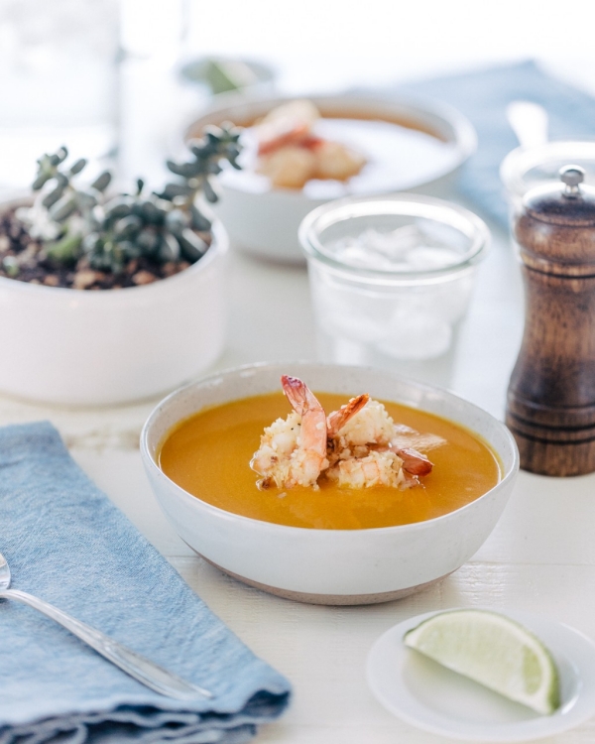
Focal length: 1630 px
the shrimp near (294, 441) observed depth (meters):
0.664
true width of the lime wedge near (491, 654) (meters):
0.026
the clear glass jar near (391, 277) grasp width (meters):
0.094
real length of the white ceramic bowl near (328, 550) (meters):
0.136
